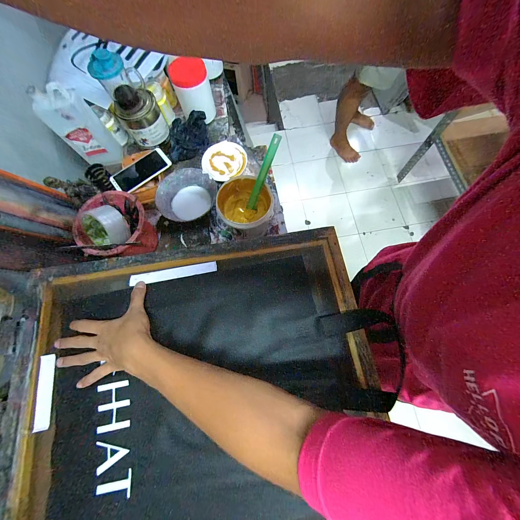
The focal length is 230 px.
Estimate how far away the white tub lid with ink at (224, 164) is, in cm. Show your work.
Edge pixels: (201, 160), (247, 160)
Real size ≈ 13.2 cm
Size in the image = 247 − 201 = 46 px
Distance = focal length × real size / size in the image = 230 × 13.2 / 46 = 66.0 cm
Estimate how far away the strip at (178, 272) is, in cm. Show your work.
Edge pixels: (128, 282), (217, 266)
Real size ≈ 17.0 cm
Size in the image = √((217 − 128)² + (282 − 266)²) = 90 px
Distance = focal length × real size / size in the image = 230 × 17.0 / 90 = 43.4 cm
